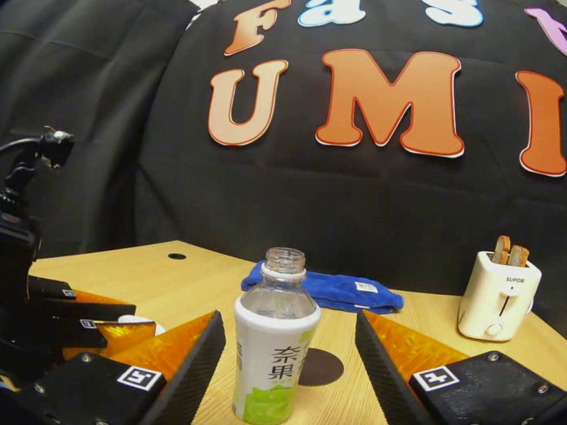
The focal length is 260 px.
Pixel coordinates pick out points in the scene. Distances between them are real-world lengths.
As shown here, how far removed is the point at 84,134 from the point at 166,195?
46.8 centimetres

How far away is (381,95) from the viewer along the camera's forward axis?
0.558 m

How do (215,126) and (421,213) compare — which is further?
(215,126)

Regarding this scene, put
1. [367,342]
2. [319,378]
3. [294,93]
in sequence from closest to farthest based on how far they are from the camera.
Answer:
[367,342]
[319,378]
[294,93]

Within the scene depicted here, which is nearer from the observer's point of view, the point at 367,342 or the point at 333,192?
the point at 367,342

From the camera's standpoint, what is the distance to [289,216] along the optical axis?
0.704 meters

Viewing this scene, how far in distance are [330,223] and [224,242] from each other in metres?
0.353

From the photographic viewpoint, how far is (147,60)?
84.3cm

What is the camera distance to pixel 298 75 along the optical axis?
0.662 m

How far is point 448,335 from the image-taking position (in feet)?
1.279

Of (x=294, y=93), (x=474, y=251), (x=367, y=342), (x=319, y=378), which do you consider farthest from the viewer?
(x=294, y=93)

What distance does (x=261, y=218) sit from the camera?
0.744m

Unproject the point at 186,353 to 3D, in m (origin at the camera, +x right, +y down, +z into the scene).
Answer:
(-0.047, 0.077, 0.100)

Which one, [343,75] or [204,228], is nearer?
[343,75]

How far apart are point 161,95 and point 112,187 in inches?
19.36

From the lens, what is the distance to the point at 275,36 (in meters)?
0.697

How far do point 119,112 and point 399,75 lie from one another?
39.36 inches

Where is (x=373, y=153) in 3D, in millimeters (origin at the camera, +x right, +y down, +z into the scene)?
(221, -162, 588)

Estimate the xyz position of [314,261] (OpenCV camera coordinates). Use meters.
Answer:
(0.083, 0.153, 0.689)

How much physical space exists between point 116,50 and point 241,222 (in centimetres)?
101.2

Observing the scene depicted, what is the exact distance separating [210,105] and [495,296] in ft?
3.311

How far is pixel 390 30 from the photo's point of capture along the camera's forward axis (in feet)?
1.699

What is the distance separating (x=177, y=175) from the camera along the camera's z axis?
0.879 m
